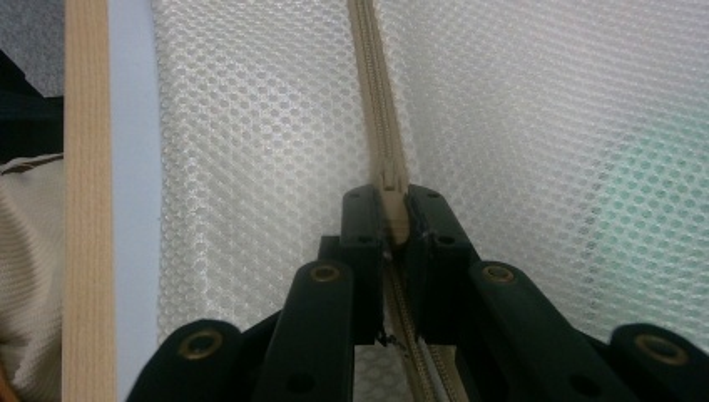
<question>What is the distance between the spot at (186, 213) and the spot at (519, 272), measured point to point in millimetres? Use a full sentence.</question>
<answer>The real-world distance between the spot at (186, 213) and the spot at (519, 272) is approximately 93mm.</answer>
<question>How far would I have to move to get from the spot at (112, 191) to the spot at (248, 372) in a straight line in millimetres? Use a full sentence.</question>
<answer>As the crow flies, the spot at (112, 191) to the spot at (248, 372) is 108mm.</answer>
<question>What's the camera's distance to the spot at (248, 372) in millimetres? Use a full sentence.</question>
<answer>Along the camera's viewing axis, the spot at (248, 372) is 61mm out.</answer>
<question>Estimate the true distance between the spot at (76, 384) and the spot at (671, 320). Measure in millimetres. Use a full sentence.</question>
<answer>The direct distance between the spot at (76, 384) and the spot at (671, 320) works out to 188mm.</answer>
